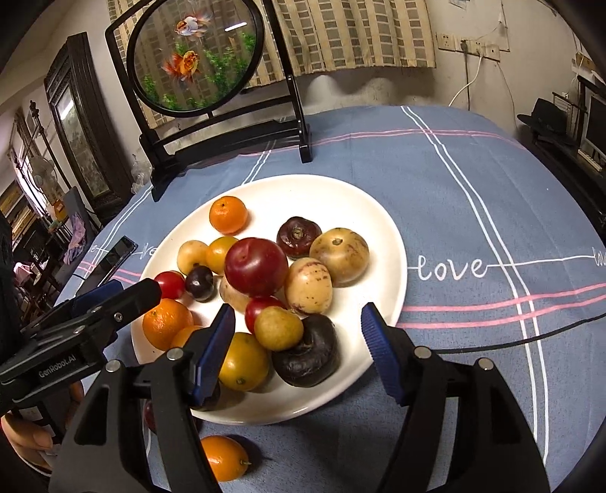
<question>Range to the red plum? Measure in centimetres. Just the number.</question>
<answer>13.4</answer>
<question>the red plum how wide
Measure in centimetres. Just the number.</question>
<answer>4.0</answer>
